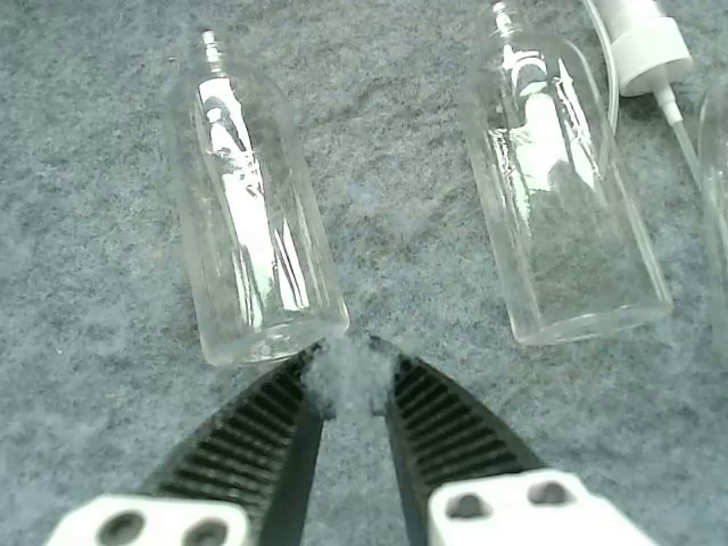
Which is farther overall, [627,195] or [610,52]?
[610,52]

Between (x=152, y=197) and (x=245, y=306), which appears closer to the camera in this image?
(x=245, y=306)

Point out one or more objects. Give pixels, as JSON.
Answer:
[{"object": "clear bottles", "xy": [255, 216]}]

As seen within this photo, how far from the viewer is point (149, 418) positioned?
0.530ft

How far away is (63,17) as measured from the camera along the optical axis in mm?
215

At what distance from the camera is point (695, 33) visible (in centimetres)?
19.0

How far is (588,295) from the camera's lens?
0.463 feet

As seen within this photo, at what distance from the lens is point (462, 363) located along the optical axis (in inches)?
6.30

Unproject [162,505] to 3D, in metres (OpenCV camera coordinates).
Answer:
(-0.030, 0.034, 0.076)

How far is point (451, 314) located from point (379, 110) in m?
0.081

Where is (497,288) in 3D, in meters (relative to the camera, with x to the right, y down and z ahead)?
(0.044, 0.005, 0.167)

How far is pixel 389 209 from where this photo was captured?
17.8 centimetres

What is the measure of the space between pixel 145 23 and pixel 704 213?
22.1cm

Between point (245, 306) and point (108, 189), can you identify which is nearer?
point (245, 306)

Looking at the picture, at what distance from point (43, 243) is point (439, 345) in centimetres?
14.4

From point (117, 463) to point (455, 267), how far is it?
122 mm

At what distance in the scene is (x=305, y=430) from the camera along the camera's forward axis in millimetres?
108

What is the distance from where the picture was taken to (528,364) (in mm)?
159
